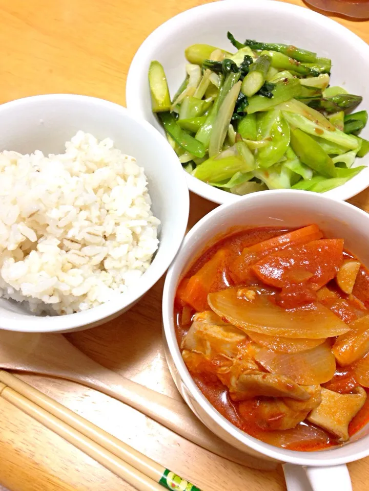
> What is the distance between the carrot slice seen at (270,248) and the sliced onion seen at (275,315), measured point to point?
~3.6 cm
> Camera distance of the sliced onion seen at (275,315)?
~25.7 cm
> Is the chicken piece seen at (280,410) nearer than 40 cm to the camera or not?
yes
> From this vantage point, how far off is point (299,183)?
~33.1 cm
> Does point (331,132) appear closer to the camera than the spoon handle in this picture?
no
